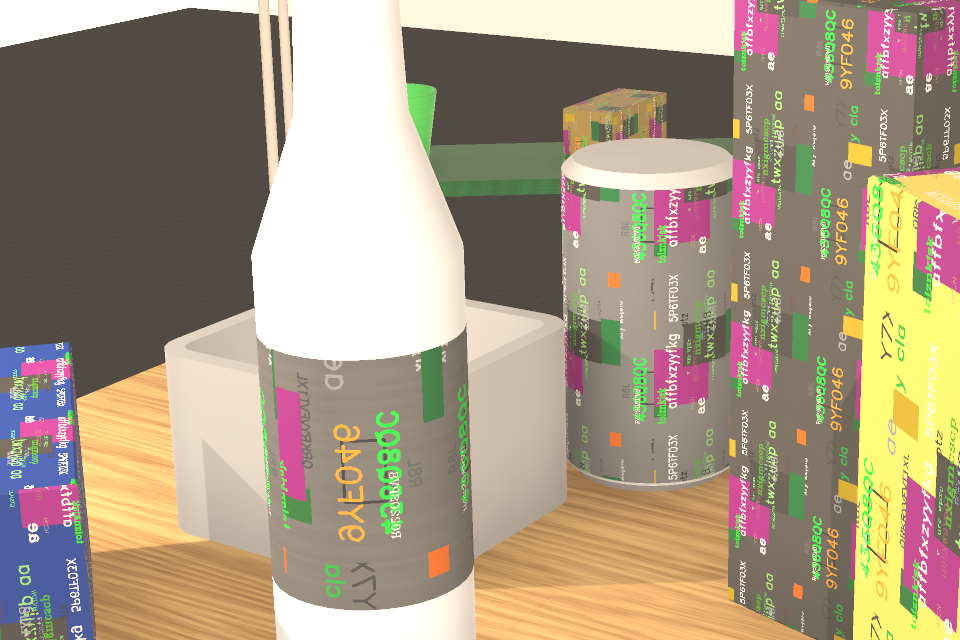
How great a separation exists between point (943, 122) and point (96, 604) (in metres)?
0.317

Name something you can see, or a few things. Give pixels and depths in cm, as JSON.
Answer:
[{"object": "can", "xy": [647, 311], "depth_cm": 71.5}]

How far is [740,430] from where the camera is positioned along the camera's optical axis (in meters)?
0.629

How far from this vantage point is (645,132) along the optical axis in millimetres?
2296

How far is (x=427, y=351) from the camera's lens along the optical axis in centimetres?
54.6

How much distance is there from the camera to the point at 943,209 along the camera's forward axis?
0.378 metres

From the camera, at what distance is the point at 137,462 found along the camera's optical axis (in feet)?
2.571

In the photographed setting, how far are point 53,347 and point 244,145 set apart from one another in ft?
12.933

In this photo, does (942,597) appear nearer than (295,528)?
Yes

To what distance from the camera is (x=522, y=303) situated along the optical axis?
3.349 m

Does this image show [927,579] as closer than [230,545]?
Yes

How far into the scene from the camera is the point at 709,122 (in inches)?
183.78

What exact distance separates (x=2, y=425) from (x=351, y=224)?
0.467 ft

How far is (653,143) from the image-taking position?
2.458ft

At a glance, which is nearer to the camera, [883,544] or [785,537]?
[883,544]

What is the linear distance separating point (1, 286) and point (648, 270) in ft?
9.733

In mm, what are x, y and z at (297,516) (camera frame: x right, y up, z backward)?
(-52, -56, -561)

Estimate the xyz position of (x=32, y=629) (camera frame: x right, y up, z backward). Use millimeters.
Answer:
(-128, -88, -565)
